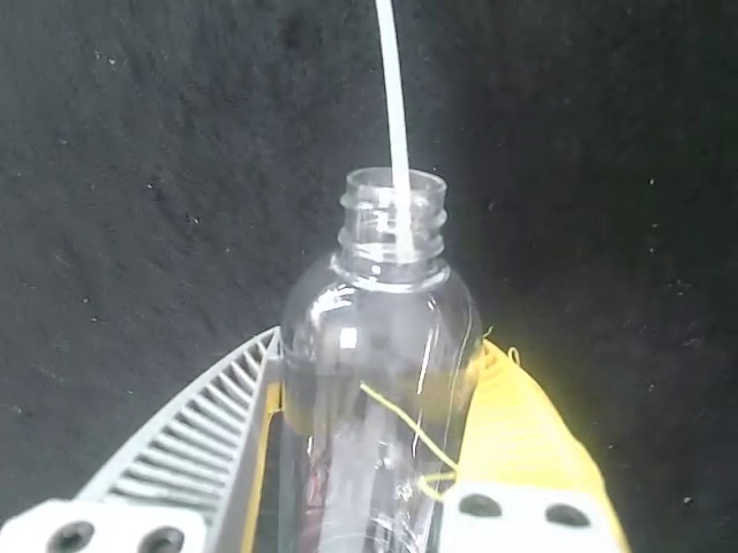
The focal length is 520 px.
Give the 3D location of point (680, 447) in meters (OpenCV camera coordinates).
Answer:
(0.094, 0.051, 0.152)

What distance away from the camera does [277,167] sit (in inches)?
6.42

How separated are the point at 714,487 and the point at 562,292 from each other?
0.073m

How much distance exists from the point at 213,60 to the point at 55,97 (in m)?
0.060

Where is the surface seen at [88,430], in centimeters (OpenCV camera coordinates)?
(-10.2, 6.1, 20.1)

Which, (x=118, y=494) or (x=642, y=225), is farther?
(x=642, y=225)

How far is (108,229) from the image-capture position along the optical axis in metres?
0.182

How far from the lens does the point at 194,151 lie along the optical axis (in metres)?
0.169

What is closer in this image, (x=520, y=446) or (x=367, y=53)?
(x=520, y=446)

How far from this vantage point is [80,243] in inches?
7.32

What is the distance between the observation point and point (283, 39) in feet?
0.508

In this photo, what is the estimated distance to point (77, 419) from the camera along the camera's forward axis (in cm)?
20.1

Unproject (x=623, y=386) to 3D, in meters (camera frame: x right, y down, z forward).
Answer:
(0.077, 0.034, 0.152)

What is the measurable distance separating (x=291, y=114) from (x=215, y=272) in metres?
0.058

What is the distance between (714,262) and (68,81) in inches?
8.02

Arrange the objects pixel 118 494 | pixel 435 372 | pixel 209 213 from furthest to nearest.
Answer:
pixel 209 213
pixel 435 372
pixel 118 494

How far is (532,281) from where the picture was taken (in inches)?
5.94

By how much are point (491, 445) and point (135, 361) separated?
0.141 m

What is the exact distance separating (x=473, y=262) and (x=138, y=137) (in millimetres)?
115

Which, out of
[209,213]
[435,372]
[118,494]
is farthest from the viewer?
[209,213]

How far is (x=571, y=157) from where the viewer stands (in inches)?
5.59

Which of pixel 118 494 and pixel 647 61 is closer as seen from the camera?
pixel 118 494

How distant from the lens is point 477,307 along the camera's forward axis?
156mm
